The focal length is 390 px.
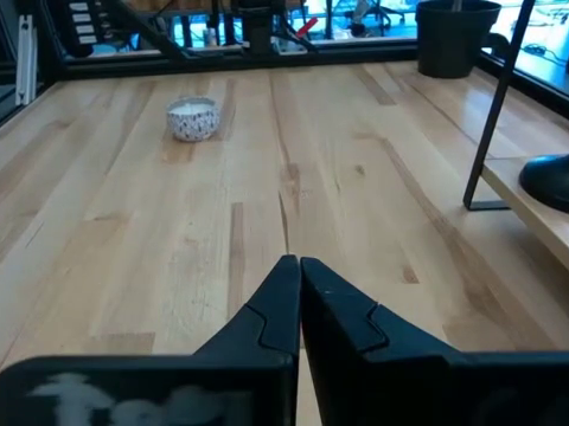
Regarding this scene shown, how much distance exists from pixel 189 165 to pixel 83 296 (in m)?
0.186

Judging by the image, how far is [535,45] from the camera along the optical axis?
12.052ft

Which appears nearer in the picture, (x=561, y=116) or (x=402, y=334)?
(x=402, y=334)

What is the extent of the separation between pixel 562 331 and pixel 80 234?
35.2 centimetres

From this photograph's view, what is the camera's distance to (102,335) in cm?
23.8

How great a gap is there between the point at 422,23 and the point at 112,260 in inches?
22.16

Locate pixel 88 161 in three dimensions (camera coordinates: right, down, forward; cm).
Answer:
(-21.8, -5.7, 42.0)

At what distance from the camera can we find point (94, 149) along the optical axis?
441 millimetres

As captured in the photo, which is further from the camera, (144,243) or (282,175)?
(282,175)

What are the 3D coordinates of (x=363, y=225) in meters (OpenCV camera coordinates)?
(0.065, 0.010, 0.322)

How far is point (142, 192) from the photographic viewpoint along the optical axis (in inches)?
14.45

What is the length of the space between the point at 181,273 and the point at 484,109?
0.444 meters

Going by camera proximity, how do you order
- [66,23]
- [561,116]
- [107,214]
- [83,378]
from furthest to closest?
[66,23], [561,116], [107,214], [83,378]

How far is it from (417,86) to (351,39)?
219 millimetres

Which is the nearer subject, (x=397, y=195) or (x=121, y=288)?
(x=121, y=288)

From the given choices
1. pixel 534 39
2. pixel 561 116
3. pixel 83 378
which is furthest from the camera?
pixel 534 39

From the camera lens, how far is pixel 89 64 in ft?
2.191

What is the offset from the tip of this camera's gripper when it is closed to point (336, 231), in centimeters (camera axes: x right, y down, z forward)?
(3.5, -0.3, 20.7)

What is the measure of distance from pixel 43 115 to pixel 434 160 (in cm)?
52.2

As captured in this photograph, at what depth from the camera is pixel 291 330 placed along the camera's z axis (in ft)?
0.215

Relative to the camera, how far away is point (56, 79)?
65.6 centimetres

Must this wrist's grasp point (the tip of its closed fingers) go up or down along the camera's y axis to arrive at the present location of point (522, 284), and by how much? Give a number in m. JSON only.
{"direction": "down", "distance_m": 0.031}

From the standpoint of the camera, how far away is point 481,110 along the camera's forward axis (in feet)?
1.662

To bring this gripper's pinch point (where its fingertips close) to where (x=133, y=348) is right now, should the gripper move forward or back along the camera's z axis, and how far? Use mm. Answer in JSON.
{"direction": "forward", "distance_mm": 121}

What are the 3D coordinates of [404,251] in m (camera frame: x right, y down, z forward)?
(0.091, 0.029, 0.296)

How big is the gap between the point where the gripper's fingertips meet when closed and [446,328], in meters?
0.170

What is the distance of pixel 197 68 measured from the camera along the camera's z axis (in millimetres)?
672
